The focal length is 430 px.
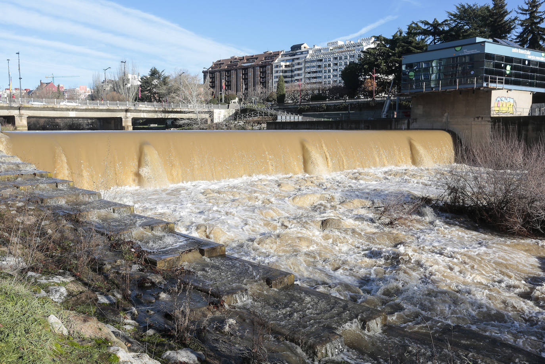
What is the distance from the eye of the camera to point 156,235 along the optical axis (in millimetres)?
6039

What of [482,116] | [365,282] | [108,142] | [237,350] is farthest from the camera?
[482,116]

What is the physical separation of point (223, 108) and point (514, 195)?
57390 mm

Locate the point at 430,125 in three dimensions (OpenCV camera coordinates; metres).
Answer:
(10.62, -3.80, 28.64)

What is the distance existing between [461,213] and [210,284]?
854 centimetres

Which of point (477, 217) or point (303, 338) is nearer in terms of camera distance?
point (303, 338)

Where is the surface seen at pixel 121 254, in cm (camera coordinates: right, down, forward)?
(-182, 88, 513)

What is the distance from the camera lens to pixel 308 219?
33.5ft

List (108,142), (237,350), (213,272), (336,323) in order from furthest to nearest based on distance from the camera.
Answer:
(108,142), (213,272), (336,323), (237,350)

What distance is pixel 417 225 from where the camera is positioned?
10.2 metres

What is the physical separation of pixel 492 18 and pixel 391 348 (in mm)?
52192

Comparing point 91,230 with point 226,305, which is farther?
point 91,230

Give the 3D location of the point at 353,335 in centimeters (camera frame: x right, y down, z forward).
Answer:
(75, 142, 395)

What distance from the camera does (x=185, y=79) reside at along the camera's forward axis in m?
72.6

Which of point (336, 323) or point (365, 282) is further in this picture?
point (365, 282)

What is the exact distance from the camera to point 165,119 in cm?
6744

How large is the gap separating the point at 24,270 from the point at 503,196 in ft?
32.1

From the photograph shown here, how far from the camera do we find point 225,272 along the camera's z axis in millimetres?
4949

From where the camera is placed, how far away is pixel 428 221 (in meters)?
10.6

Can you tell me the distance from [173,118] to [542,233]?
57104mm

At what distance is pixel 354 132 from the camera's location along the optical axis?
21.3 metres

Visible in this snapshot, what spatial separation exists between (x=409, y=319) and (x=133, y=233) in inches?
150

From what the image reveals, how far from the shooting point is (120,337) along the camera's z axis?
3.11m
